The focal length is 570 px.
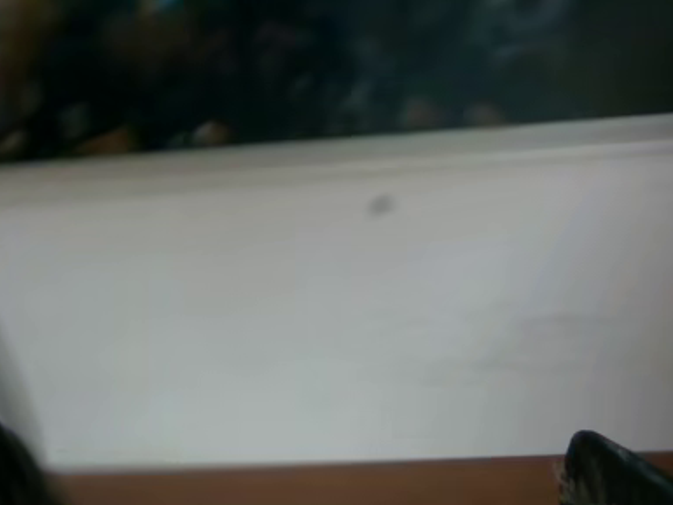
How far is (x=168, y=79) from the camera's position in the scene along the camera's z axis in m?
0.605

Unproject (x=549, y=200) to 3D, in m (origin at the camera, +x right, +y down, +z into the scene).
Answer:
(0.215, -0.053, 0.594)

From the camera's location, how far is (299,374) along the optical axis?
66.2 cm

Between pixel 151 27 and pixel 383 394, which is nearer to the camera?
pixel 151 27

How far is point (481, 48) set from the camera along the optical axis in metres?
0.594

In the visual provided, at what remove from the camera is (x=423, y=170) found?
1.908ft

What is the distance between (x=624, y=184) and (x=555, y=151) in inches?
3.08

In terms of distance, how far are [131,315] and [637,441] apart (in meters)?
0.618

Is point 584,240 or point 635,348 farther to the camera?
point 635,348

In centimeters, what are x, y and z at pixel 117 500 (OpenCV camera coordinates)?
(-26.6, 30.3, 66.6)

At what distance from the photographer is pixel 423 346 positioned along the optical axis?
0.652 metres

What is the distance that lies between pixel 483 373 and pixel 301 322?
0.716ft

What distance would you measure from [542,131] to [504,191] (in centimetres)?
8.4

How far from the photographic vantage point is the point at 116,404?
0.673 m

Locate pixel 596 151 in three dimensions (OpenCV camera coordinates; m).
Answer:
(0.258, -0.101, 0.585)

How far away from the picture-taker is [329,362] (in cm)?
65.7

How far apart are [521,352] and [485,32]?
34.8 cm

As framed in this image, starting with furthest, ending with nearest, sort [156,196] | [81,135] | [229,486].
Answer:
[229,486] → [81,135] → [156,196]

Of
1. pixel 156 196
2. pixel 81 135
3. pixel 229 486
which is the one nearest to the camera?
pixel 156 196

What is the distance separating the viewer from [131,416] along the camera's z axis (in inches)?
26.78

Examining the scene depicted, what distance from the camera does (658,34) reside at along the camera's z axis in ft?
1.946

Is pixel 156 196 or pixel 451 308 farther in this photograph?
pixel 451 308

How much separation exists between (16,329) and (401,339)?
0.447 metres
